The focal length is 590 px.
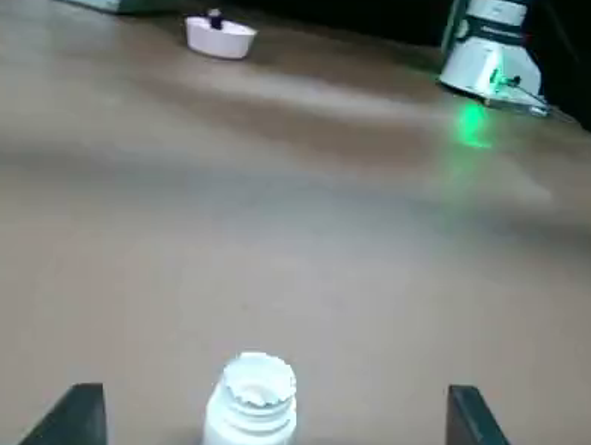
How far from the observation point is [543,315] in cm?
40.6

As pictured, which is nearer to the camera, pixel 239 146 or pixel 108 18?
pixel 239 146

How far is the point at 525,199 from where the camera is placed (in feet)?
2.072

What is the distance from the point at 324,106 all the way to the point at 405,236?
0.385 meters

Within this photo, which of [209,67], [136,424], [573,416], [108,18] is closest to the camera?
[136,424]

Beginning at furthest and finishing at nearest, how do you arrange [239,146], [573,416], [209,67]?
[209,67], [239,146], [573,416]

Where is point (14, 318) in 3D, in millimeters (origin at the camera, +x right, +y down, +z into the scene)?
(-139, 47, 295)

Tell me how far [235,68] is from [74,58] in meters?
0.243

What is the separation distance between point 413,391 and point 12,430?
18.7 cm

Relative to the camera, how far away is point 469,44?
1122 mm

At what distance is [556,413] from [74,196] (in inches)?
13.48

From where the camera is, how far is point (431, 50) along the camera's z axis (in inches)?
67.29

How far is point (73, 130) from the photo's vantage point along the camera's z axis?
539mm

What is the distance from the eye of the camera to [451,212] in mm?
548

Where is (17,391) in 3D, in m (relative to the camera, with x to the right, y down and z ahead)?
(-0.119, 0.072, 0.255)

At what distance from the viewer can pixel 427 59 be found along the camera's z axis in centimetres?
151.8

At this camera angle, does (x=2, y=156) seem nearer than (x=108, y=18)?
Yes

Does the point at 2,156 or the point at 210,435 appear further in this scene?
the point at 2,156

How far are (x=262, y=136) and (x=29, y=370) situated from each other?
1.343ft

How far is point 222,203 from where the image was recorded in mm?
466

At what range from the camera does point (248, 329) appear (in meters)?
0.327

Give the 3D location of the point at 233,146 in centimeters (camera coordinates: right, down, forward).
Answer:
(-6.2, -7.7, 59.0)

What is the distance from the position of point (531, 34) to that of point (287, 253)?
94.1 cm
